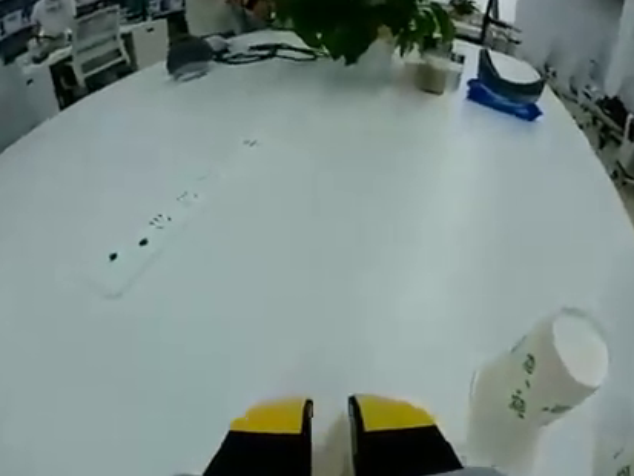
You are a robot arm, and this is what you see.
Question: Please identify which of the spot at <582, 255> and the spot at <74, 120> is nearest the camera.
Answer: spot at <582, 255>

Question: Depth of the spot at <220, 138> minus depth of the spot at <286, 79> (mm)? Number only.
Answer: -196

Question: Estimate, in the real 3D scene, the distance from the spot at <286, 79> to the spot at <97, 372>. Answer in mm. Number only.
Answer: 617

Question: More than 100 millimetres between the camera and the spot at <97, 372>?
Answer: Yes

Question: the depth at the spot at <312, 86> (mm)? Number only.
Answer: 584

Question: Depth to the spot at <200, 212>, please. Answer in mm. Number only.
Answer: 312

